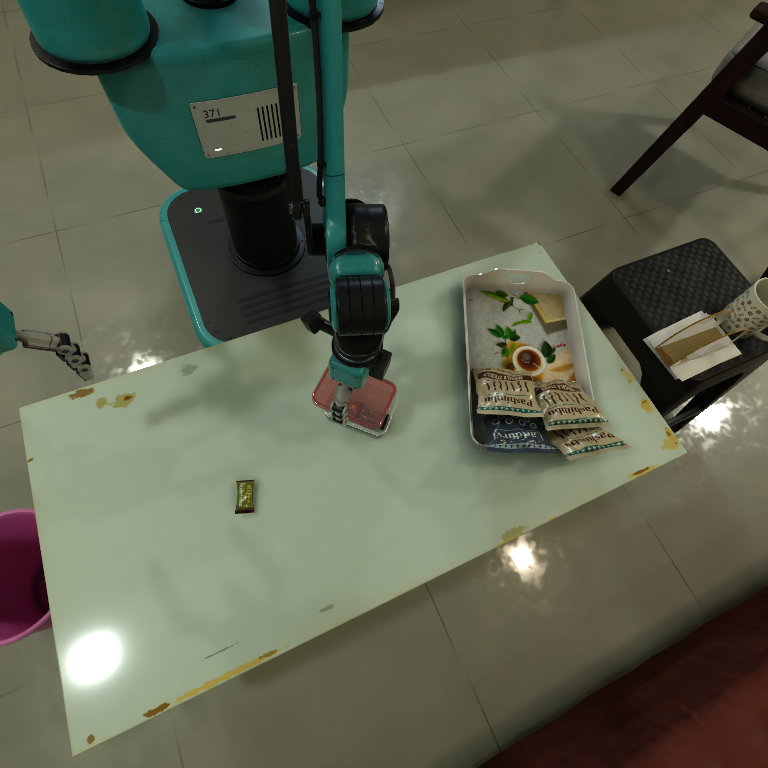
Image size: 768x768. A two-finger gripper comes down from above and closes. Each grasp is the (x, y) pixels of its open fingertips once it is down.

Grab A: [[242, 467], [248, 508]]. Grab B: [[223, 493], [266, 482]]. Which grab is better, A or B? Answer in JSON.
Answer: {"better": "B", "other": "slips"}

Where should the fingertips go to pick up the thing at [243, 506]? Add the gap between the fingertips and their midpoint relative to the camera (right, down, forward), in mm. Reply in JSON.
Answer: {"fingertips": [[227, 496], [263, 489]], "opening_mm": 57, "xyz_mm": [-229, 181, 770]}

